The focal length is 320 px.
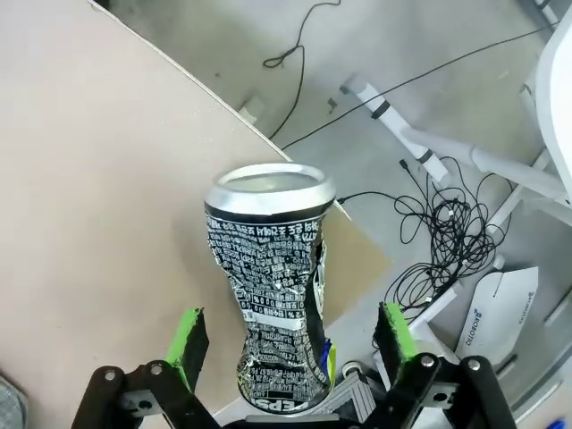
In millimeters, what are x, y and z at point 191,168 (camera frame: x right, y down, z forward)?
(-45, -25, 146)

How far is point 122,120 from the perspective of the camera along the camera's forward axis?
0.136 meters

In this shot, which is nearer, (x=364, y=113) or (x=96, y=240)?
(x=96, y=240)

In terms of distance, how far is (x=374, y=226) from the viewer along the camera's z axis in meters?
1.114

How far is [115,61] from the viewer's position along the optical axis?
12.5cm

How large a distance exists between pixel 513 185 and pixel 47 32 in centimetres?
146.1

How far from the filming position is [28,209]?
0.146 meters

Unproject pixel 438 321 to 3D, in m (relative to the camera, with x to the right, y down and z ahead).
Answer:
(0.687, 0.452, 1.301)

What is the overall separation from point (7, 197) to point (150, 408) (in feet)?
0.513

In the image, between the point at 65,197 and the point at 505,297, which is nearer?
the point at 65,197

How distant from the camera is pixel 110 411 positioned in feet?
0.232

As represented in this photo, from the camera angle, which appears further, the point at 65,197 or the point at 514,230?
the point at 514,230

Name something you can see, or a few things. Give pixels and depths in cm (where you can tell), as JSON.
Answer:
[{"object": "cables", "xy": [447, 242]}, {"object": "silver can", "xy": [273, 286], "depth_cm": 11.8}]

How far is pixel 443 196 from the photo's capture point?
3.594 ft

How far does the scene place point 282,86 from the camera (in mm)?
911

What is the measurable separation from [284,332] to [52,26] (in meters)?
0.191

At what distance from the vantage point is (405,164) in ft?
3.417

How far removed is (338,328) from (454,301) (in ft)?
1.778
